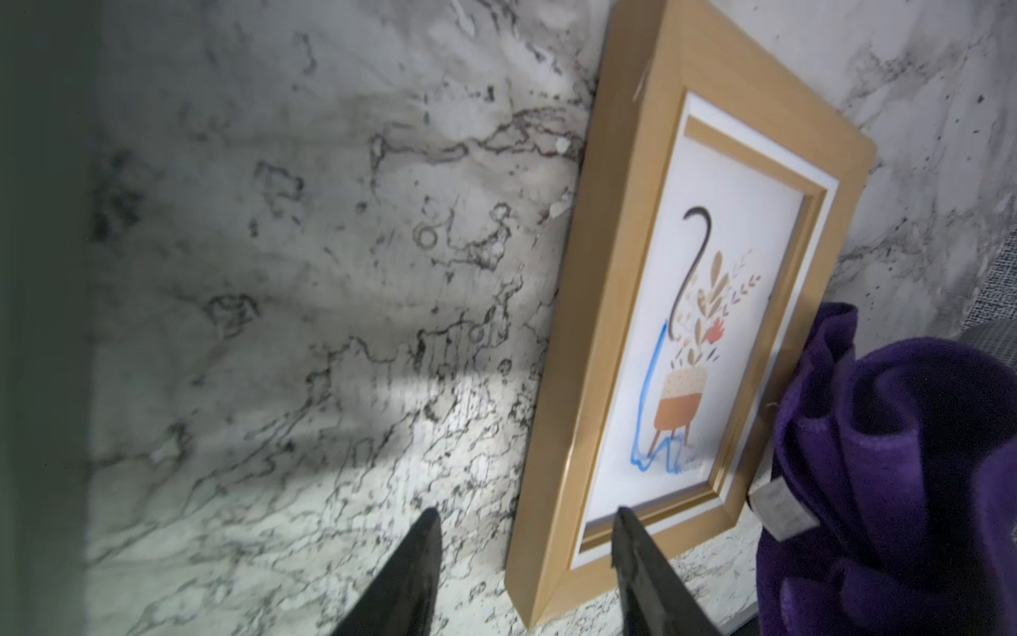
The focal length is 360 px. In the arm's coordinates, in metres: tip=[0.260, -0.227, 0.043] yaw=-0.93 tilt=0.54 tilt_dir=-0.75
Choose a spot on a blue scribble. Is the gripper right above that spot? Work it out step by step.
Blue scribble: at (641, 401)
Where the gripper would land: (467, 447)
Offset right in the picture ≈ 0.068 m
Offset up in the picture ≈ 0.002 m
Picture right, in the arm's axes = (cos(yaw), sin(yaw)) = (cos(-0.93), sin(-0.93)) = (0.598, -0.802)
Picture up, in the arm's axes = (-sin(yaw), cos(yaw)) = (0.802, 0.598)
Move = offset right · picture right + offset up · picture up = 0.068 · (0.598, -0.802) + 0.002 · (0.802, 0.598) = (0.042, -0.053) m
New position = tip + move = (0.260, -0.227) + (0.042, -0.053) = (0.302, -0.280) m
Length of the move = √(0.042² + (-0.053)²) = 0.068 m
Lined up (within 0.02 m)? 0.068 ≥ 0.02, so no
